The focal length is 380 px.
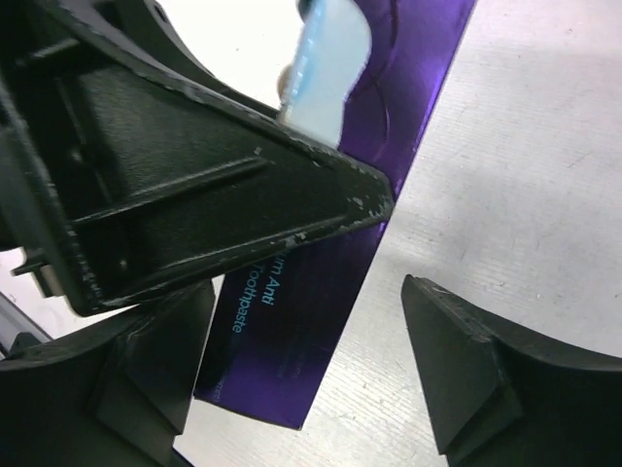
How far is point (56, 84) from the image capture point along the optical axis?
94mm

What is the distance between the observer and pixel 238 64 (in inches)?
17.63

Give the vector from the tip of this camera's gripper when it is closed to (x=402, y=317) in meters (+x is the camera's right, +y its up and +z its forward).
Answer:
(0.080, -0.051, 0.163)

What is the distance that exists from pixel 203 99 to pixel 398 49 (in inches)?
2.20

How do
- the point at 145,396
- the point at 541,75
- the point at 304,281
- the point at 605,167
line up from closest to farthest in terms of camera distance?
the point at 145,396
the point at 304,281
the point at 605,167
the point at 541,75

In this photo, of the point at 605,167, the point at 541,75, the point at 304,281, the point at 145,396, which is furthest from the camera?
the point at 541,75

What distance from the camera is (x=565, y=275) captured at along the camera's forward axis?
273 millimetres

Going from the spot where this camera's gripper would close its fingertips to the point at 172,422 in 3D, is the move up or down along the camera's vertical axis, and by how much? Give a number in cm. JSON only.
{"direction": "down", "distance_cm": 3.9}

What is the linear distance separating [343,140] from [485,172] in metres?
0.24

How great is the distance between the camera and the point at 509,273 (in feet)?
0.94

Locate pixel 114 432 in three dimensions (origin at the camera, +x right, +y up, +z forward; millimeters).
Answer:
(-42, -43, 82)

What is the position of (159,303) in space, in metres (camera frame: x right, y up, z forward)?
(-0.044, -0.021, 0.113)

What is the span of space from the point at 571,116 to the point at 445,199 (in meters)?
0.11

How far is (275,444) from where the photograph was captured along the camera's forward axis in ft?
1.09

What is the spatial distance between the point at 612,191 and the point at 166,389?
31.6 centimetres

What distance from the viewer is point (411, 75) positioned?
0.351ft

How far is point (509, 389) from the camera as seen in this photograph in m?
0.08

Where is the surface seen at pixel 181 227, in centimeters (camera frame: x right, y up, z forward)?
(-3.4, 0.1, 10.2)

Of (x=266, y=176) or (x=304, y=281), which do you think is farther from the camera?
(x=304, y=281)

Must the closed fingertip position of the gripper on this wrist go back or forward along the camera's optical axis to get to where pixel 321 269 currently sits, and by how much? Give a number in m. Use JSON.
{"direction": "back", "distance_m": 0.030}

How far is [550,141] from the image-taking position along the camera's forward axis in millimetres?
296

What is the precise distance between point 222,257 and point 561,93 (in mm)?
321

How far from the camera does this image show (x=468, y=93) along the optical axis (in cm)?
33.1

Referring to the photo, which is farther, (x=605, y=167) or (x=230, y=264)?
(x=605, y=167)

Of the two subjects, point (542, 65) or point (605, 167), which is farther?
point (542, 65)

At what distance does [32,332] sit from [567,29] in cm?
66.7

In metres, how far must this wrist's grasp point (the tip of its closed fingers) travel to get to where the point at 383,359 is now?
0.19
